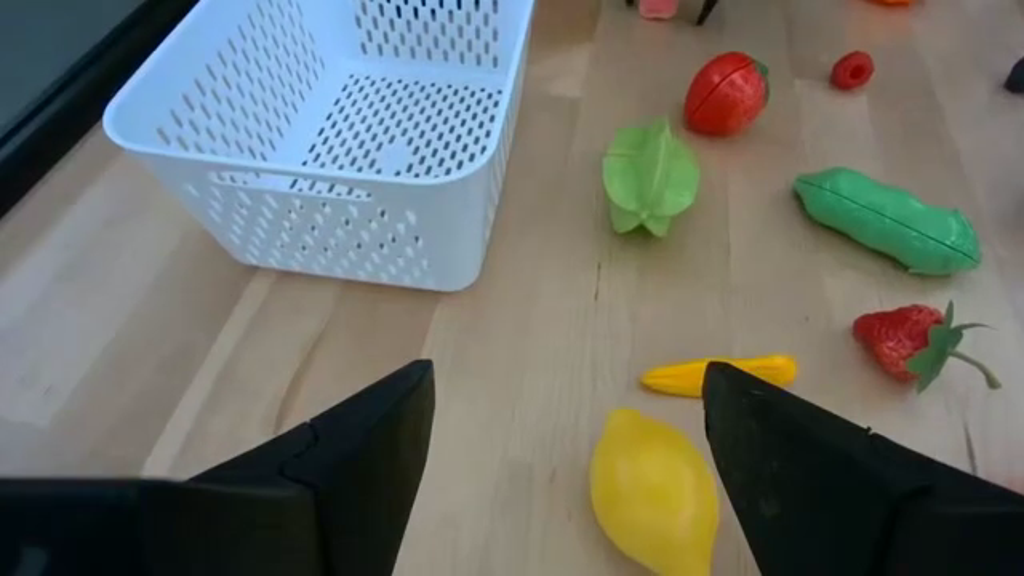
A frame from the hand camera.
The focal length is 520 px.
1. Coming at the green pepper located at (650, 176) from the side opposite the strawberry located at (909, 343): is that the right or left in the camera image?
left
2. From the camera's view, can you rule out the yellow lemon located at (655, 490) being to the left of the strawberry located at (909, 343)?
no
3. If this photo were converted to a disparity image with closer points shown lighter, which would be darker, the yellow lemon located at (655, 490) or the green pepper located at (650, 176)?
the green pepper
